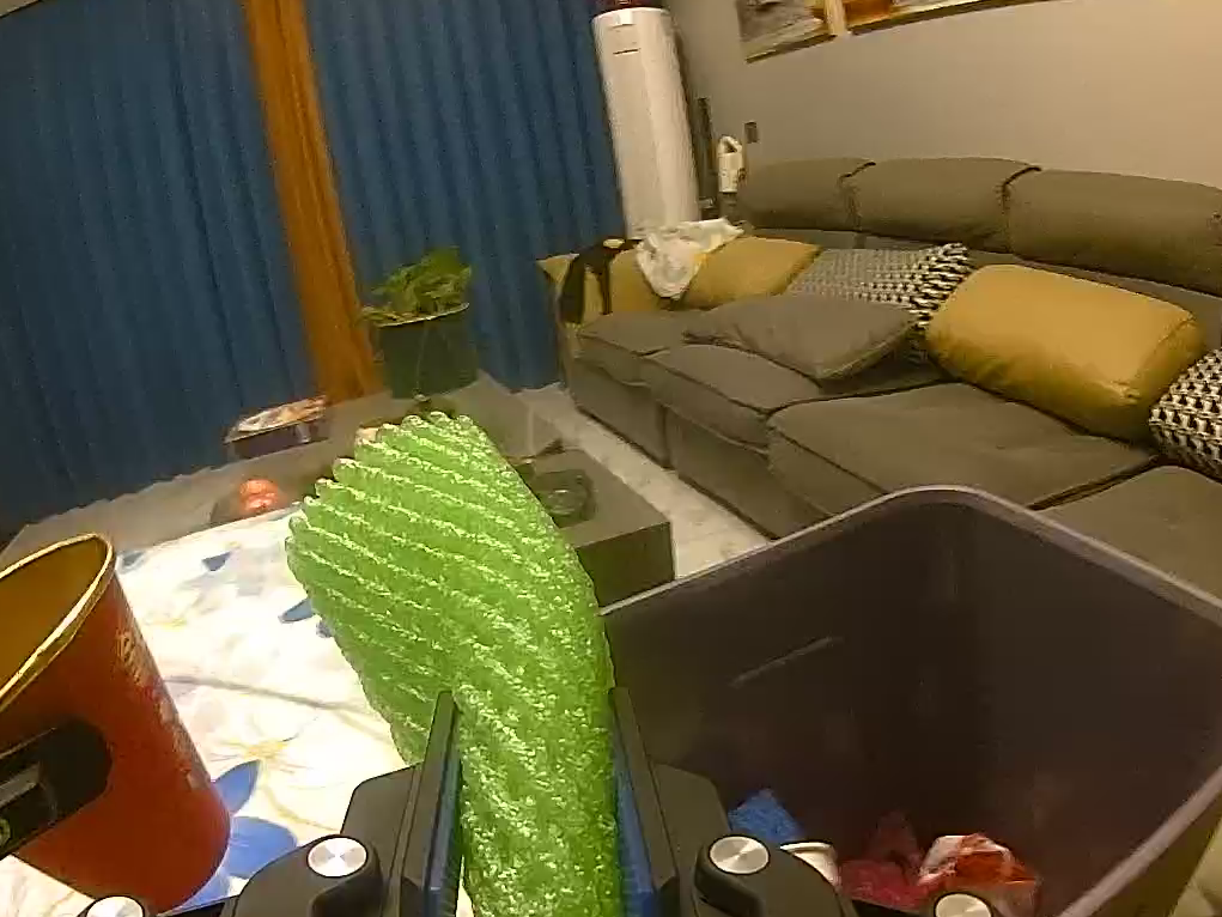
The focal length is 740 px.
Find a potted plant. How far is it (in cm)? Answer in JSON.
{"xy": [419, 315], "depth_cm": 133.4}
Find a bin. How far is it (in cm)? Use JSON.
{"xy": [938, 655], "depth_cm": 35.0}
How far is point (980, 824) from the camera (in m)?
0.341
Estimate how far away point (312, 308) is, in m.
3.057
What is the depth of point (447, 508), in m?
0.126
